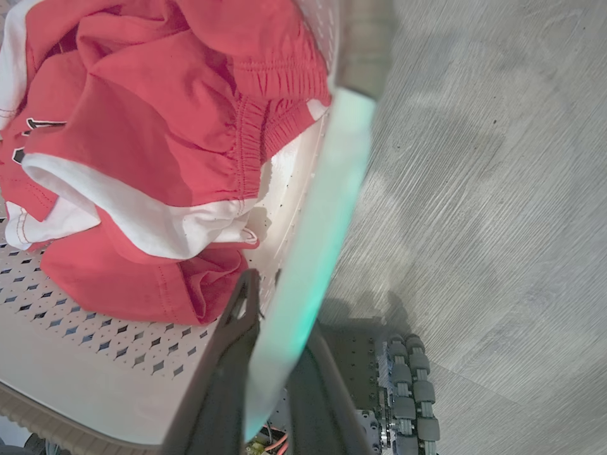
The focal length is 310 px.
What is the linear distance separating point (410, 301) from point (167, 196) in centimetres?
35.8

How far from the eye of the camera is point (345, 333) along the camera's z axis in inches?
17.42

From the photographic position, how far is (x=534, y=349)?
0.426m

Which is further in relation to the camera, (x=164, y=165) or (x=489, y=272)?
(x=489, y=272)

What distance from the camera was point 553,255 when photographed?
388 millimetres

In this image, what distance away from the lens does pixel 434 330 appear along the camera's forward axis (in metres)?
0.434

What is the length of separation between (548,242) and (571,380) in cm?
20.3

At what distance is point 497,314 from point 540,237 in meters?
0.107

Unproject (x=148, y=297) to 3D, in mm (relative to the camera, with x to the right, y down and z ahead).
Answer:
(-87, 40, 165)

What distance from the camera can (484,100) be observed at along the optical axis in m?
0.349

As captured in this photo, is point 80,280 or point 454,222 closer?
point 80,280

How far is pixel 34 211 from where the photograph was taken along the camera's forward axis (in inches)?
6.59

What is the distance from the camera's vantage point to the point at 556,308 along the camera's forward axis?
40.6 centimetres

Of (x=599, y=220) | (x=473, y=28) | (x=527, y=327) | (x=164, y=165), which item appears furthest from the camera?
(x=527, y=327)

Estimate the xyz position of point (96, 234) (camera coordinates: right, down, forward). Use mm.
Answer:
(-117, 4, 162)

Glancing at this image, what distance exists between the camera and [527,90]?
34.2cm

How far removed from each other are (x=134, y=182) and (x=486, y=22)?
372mm

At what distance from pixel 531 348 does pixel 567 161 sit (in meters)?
0.236

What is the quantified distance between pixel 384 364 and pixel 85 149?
40.3 centimetres

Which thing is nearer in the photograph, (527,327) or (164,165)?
(164,165)

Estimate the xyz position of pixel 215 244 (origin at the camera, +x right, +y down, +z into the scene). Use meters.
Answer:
(-0.054, 0.011, 0.184)

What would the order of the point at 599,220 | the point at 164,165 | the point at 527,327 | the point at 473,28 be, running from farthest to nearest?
the point at 527,327
the point at 599,220
the point at 473,28
the point at 164,165

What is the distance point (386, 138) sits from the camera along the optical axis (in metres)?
0.370
